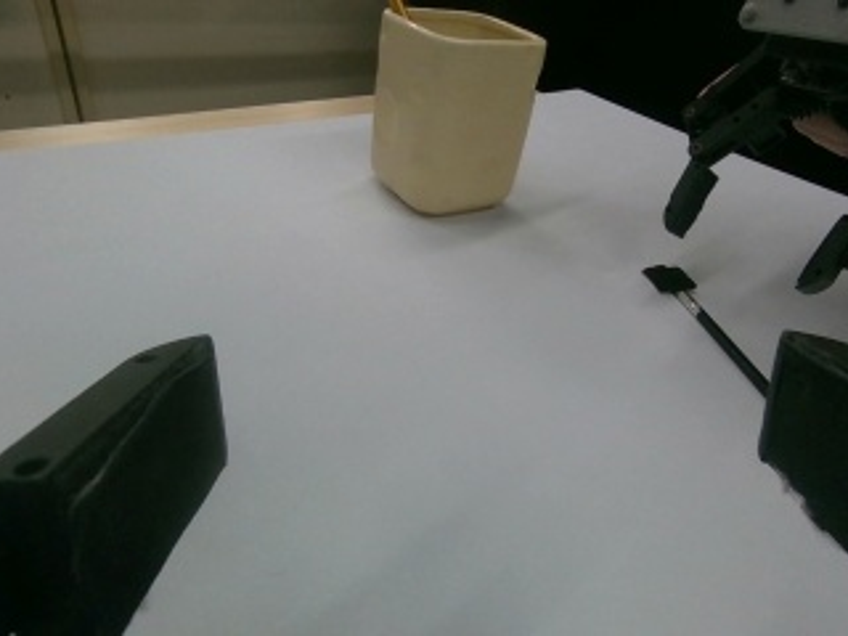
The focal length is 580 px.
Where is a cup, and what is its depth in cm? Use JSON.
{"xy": [459, 62], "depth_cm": 31.4}
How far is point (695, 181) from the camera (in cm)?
31.8
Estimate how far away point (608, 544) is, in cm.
20.2
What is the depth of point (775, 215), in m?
0.465
